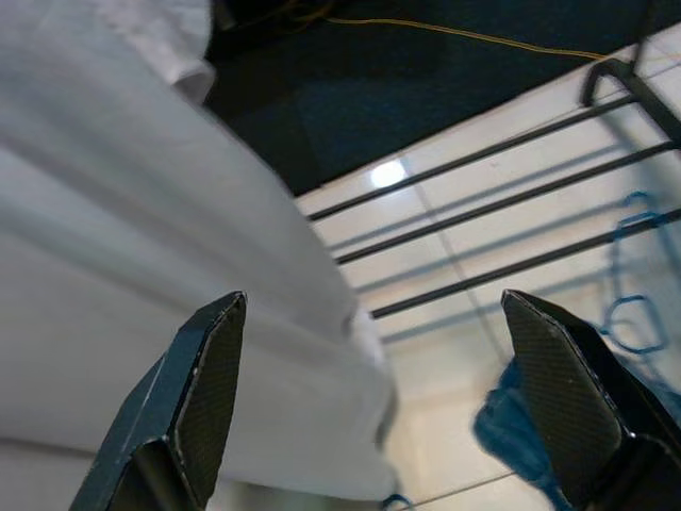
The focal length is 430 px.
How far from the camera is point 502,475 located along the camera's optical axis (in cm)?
64.4

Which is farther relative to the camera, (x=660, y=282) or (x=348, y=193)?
(x=348, y=193)

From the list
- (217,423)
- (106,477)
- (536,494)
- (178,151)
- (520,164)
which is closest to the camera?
(106,477)

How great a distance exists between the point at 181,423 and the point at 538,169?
90.0 cm

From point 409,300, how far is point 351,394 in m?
0.285

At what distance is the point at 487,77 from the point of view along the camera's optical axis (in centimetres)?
99.3

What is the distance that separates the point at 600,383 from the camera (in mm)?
74

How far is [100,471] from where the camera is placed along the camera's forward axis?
0.207 feet

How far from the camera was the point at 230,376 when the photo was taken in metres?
0.094

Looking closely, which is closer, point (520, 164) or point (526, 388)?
point (526, 388)

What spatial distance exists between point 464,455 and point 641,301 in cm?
38.0

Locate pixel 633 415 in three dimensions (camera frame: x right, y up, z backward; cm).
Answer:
(4.6, -2.6, -6.8)

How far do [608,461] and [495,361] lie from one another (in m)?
0.705

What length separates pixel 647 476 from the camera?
6.7cm

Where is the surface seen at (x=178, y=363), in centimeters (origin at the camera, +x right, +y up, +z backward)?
(-3.1, -2.1, -7.9)

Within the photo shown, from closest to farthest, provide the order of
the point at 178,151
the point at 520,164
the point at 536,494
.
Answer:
the point at 178,151 < the point at 536,494 < the point at 520,164

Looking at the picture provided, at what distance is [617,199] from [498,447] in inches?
19.59

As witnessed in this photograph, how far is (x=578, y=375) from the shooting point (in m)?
0.079

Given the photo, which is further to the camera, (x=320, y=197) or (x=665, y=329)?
(x=320, y=197)

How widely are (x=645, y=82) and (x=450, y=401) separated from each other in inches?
24.72

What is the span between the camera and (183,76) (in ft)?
1.202

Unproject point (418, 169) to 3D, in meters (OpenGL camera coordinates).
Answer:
(0.164, 0.175, -0.925)

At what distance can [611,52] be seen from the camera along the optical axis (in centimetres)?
92.3
